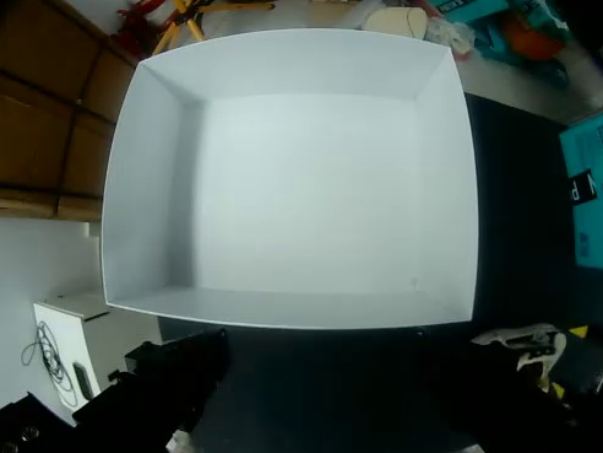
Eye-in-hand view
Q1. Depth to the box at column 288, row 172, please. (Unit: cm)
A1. 34.9 cm

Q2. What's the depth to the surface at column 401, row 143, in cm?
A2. 34.0 cm

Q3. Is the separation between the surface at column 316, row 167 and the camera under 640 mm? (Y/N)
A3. Y

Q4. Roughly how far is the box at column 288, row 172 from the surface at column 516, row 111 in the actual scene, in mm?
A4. 450 mm

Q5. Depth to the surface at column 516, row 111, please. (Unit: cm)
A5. 32.9 cm

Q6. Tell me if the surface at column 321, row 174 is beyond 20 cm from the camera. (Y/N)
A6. Y

